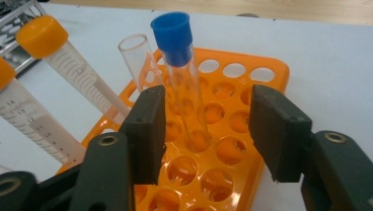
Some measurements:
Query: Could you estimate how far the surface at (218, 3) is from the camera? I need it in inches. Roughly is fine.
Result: Roughly 15 in
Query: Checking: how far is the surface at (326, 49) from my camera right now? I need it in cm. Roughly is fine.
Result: Roughly 23 cm
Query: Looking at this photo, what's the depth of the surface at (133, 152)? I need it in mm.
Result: Roughly 76 mm
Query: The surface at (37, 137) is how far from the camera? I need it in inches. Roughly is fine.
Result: Roughly 5 in
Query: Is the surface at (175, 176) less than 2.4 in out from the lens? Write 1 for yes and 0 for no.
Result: 0
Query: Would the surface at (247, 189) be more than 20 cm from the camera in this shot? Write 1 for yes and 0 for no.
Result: 0
